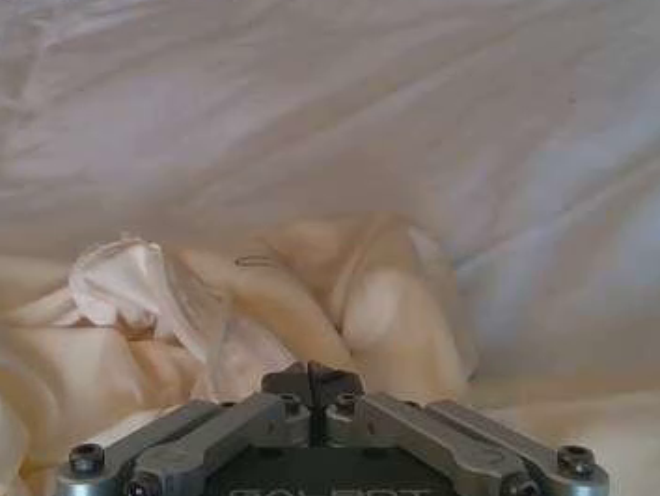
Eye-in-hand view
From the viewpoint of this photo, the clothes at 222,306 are 303 mm away.
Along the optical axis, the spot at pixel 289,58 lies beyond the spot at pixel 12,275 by 175 mm.
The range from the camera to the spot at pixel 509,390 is 279 mm.
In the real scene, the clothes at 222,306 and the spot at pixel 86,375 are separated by 93 mm, point to point.
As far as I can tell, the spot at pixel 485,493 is 129 mm from the camera.
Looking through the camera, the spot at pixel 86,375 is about 347 mm away.
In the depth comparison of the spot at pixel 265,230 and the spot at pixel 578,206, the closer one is the spot at pixel 578,206.
